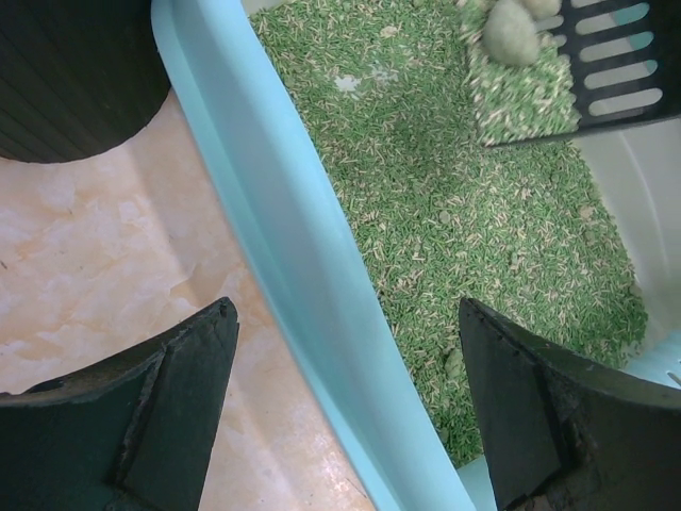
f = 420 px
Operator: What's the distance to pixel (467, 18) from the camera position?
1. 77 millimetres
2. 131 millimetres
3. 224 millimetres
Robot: 3
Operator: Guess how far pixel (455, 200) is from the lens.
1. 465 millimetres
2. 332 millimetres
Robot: 2
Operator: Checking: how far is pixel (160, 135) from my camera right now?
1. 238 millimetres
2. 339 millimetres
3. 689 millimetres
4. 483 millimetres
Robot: 2
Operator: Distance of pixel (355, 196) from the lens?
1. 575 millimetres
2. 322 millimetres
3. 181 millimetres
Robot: 2
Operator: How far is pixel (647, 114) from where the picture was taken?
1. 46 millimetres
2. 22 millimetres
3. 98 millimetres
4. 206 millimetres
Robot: 4
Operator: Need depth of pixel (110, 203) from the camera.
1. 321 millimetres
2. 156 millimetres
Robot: 1
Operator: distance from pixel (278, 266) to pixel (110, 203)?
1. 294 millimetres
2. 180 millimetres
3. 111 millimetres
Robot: 2
